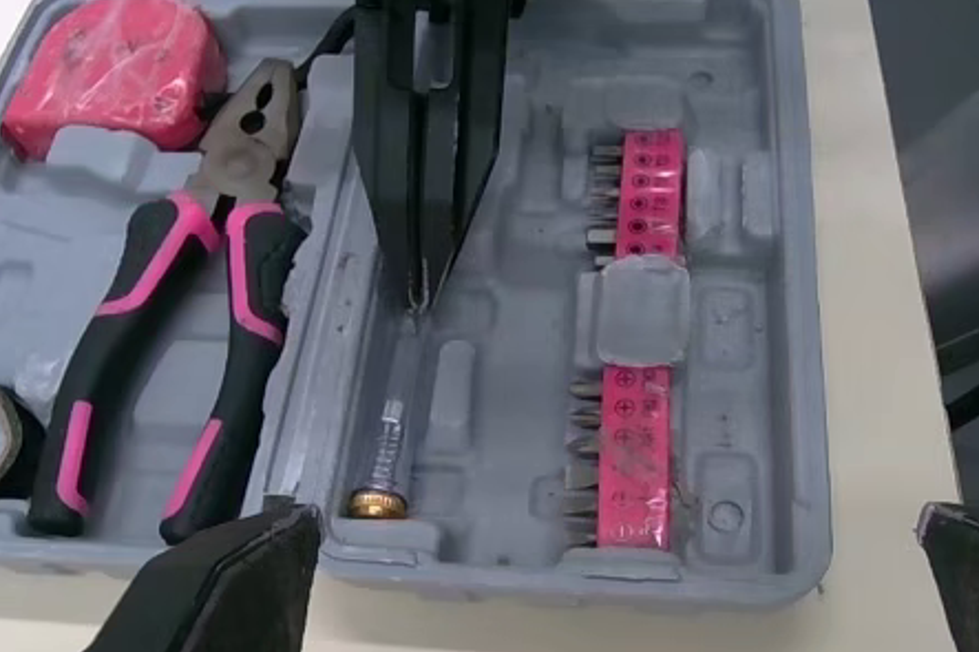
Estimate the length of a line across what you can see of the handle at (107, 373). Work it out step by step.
True size ≈ 9.5 cm
Edge pixels: (34, 529), (190, 197)
Apparent size = √((190 − 34)² + (529 − 197)²) = 367 px
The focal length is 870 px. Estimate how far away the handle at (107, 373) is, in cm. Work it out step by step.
Depth = focal length × true size ÷ apparent size = 870 × 9.5 ÷ 367 = 22.5 cm
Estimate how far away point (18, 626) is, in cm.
20.8
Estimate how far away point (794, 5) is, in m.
0.254
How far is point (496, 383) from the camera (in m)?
0.221
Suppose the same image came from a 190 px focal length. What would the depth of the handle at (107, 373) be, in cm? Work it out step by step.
Depth = focal length × true size ÷ apparent size = 190 × 9.5 ÷ 367 = 4.9 cm
